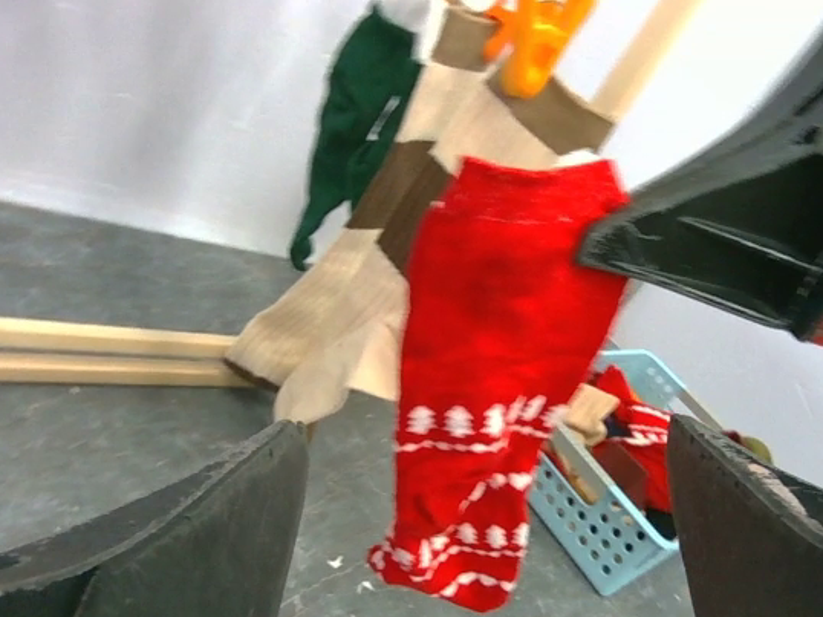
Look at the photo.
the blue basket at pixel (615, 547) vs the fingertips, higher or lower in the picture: lower
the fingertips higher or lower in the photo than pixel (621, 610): higher
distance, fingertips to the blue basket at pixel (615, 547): 41.2 cm
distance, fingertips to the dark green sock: 33.7 cm
